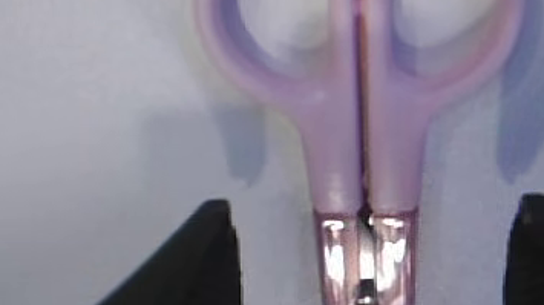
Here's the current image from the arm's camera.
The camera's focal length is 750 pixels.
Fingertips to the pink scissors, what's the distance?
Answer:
18 millimetres.
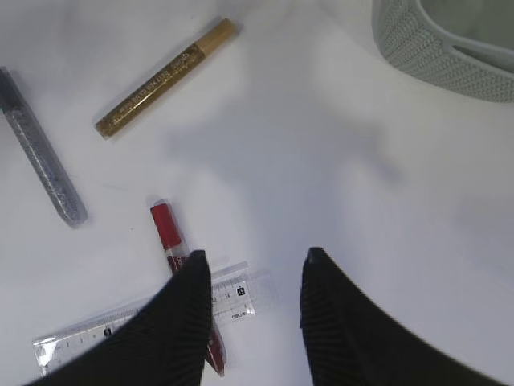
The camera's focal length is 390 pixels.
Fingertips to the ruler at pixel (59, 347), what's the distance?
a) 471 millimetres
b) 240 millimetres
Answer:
b
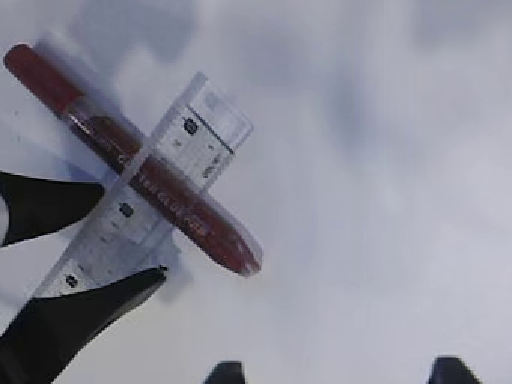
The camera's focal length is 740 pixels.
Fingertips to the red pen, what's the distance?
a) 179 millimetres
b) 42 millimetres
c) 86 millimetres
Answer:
a
